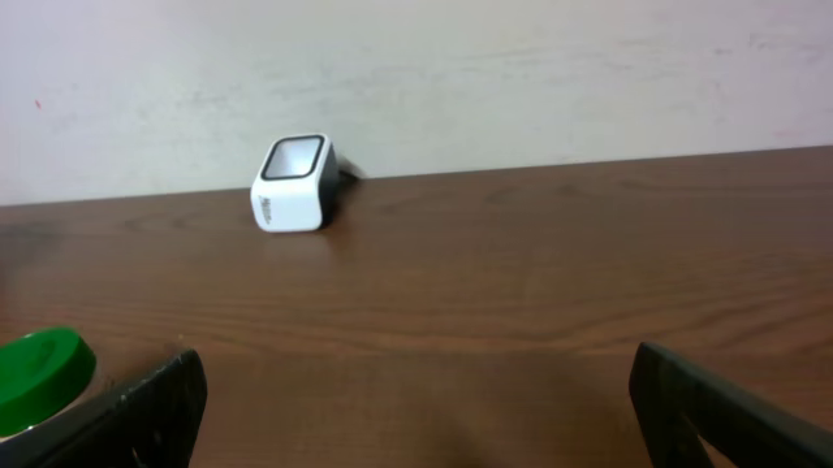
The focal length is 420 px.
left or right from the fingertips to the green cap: left
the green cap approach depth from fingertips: 125 mm
